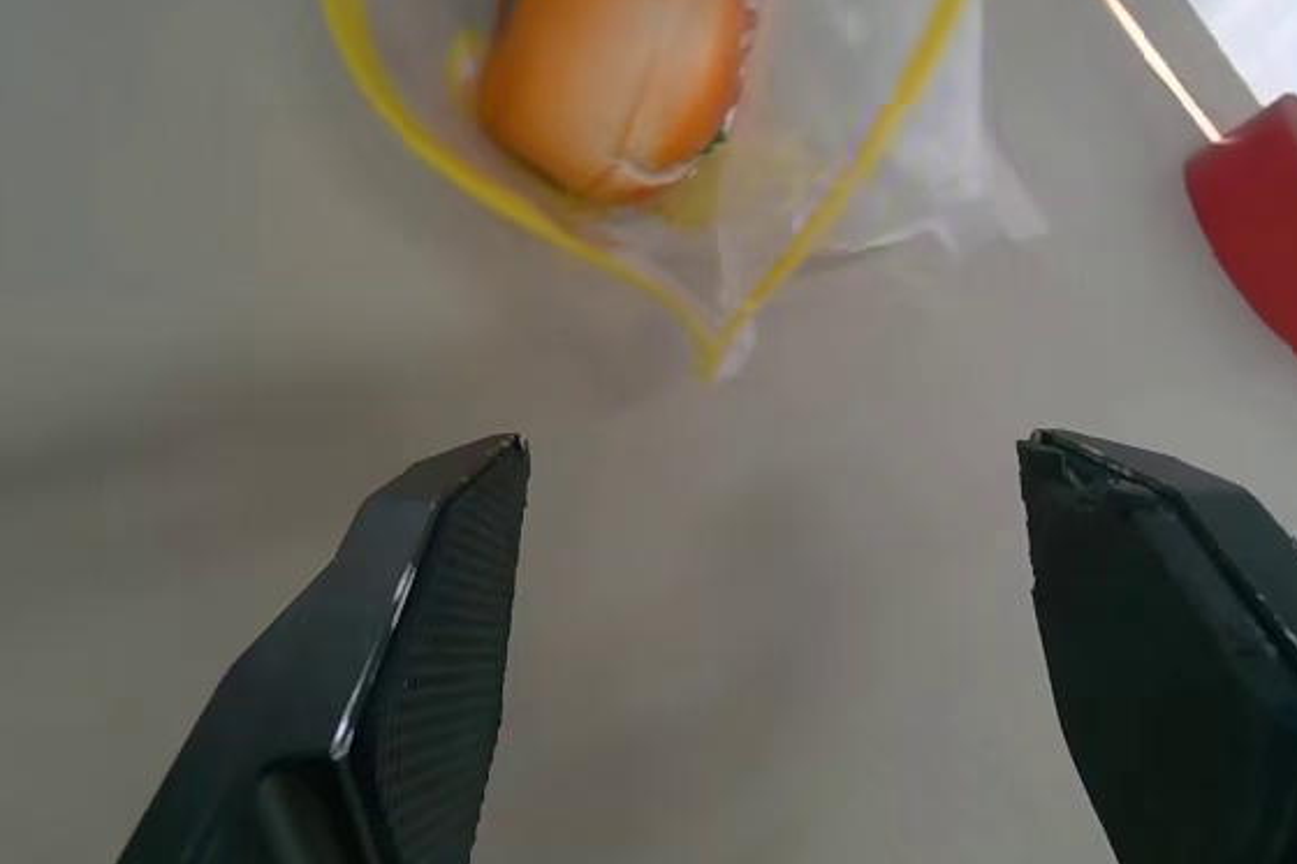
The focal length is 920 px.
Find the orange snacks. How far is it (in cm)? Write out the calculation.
Position in the image: (614, 52)
Edge pixels: (480, 61), (747, 51)
Span in pixels = √((747 - 480)² + (61 - 51)²) = 267 px
Physical span ≈ 4.4 cm
Distance from the camera = focal length × physical span / span in pixels = 920 × 4.4 / 267 = 15.2 cm
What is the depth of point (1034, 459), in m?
0.10
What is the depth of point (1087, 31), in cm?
41.8
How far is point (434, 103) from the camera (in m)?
0.16
